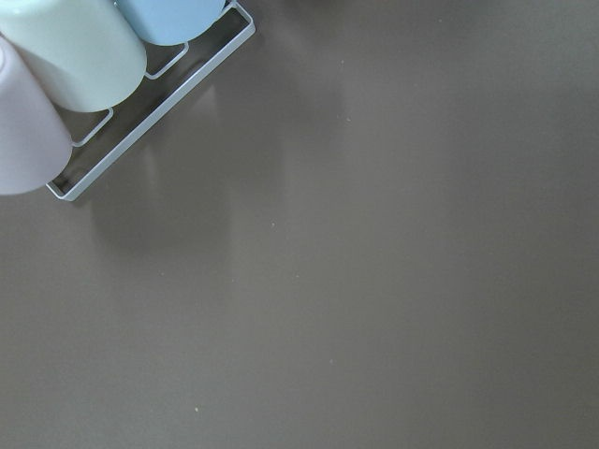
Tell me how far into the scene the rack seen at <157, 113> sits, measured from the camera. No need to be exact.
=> 38cm
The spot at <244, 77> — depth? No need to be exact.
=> 38cm
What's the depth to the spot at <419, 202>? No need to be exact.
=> 37cm
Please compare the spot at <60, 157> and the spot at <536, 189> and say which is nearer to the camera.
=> the spot at <60, 157>
